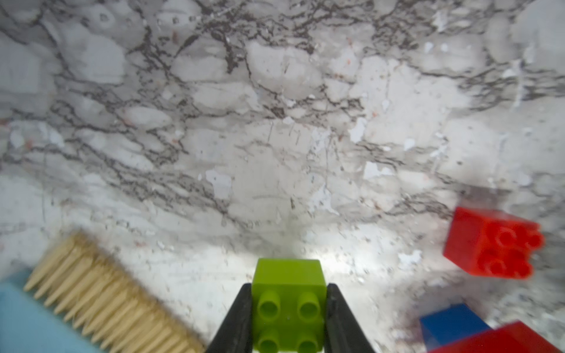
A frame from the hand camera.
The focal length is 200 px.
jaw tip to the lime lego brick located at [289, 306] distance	18mm
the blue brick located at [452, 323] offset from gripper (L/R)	right 104mm
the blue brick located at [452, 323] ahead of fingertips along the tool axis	9mm
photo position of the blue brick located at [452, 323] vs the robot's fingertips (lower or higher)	lower
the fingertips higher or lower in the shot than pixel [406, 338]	higher
